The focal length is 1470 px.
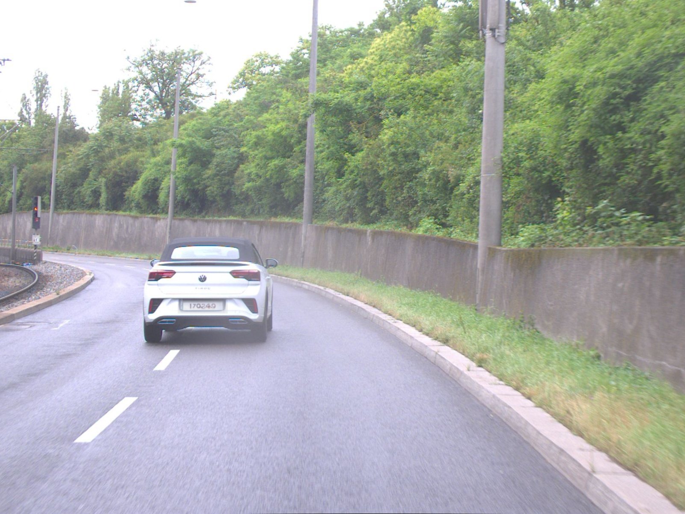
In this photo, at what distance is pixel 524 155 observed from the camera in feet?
80.0

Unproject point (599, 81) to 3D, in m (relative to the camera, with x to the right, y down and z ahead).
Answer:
(3.45, -2.34, 19.66)

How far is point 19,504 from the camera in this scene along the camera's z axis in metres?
8.21

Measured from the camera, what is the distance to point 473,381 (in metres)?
15.0

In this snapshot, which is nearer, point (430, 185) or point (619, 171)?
point (619, 171)

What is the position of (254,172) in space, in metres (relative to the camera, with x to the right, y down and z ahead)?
(-4.66, -4.45, 78.28)

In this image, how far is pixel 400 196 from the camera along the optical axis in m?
44.9

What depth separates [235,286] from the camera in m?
20.0

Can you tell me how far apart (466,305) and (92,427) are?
573 inches

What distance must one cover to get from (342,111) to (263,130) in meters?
18.1

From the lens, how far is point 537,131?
82.4 feet

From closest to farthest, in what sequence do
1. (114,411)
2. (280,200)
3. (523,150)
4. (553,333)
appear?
(114,411) → (553,333) → (523,150) → (280,200)

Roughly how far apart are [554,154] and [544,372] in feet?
36.9

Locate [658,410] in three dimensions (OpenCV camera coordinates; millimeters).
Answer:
(2361, 1142, 10915)

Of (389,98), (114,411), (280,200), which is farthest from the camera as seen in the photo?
(280,200)

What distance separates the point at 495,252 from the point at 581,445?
14.5 metres

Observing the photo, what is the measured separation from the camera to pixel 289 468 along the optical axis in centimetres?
956

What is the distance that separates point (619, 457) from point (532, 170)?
1675 cm

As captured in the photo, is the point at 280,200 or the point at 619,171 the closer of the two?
the point at 619,171

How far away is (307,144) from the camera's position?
6643 centimetres

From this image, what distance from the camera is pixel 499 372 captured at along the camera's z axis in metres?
15.0

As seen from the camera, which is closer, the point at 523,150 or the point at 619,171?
the point at 619,171

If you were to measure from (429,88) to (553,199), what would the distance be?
67.7 ft
